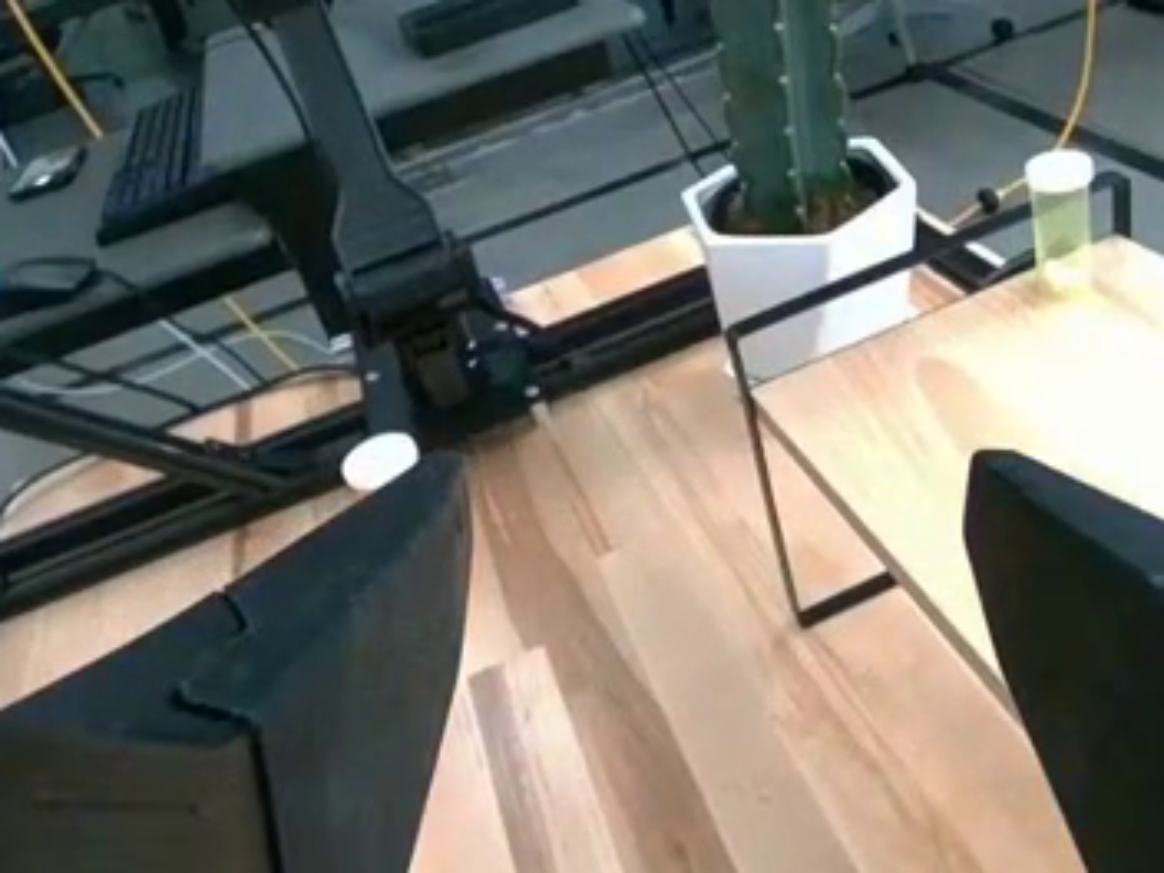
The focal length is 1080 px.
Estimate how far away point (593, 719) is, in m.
0.53
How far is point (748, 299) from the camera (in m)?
0.64
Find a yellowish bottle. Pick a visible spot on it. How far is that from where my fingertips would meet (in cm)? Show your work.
Where the fingertips would meet: pixel (740, 495), depth ≈ 10.9 cm
Yellowish bottle: pixel (1063, 166), depth ≈ 45.5 cm
Ahead = object depth - fingertip depth = 45.5 - 10.9 = 34.6 cm
Right of the fingertips ≈ 17.1 cm
Down from the fingertips ≈ -8.0 cm
Distance = √(ahead² + right² + down²) = √(34.6² + 17.1² + (-8.0)²) = 39.4 cm
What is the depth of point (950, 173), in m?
2.67
